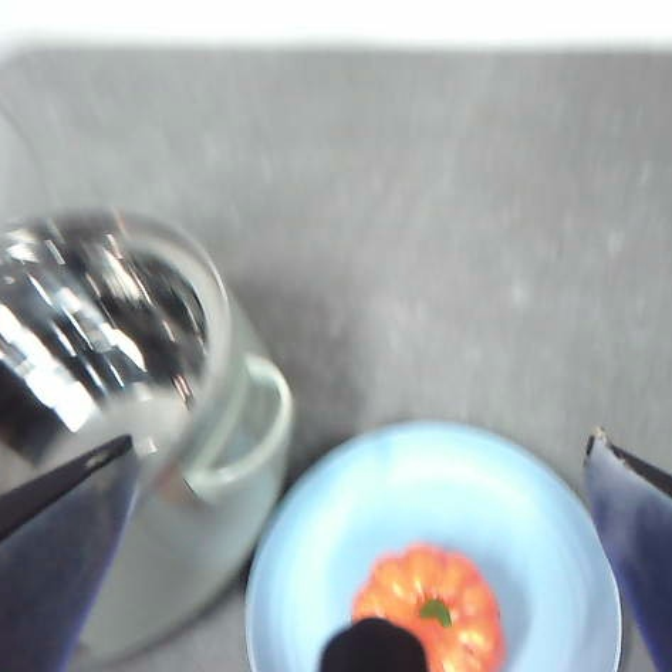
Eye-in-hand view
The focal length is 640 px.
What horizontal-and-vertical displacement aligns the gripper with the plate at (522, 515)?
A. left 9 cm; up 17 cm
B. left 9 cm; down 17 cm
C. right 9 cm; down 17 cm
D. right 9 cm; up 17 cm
C

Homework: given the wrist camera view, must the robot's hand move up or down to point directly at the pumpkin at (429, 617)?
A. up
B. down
B

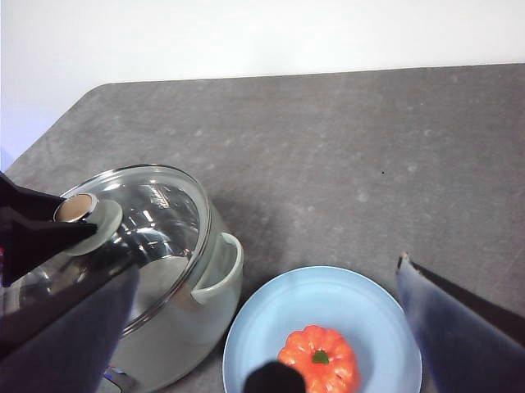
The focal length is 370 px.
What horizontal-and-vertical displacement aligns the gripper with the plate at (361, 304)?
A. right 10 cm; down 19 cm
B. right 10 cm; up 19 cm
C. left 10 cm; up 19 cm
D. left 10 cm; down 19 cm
A

